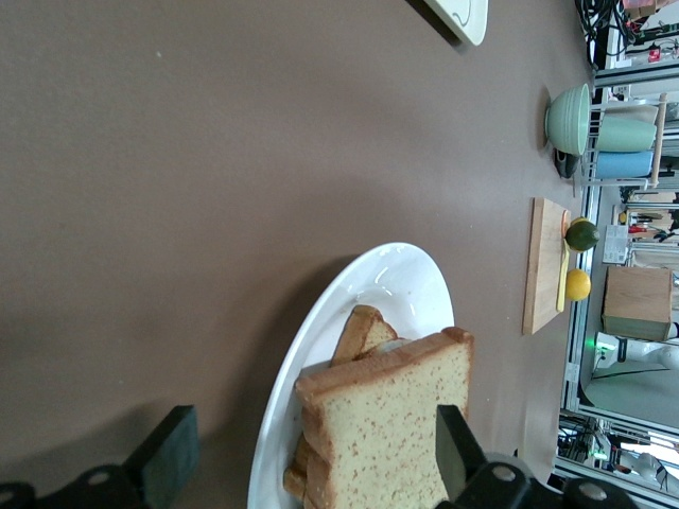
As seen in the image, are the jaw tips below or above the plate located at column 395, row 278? Below.
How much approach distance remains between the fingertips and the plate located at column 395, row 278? 0.11 metres.
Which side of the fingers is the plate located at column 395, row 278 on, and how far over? Right: 0.04 metres.
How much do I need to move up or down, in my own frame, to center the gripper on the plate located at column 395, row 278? Up: 0.04 metres.
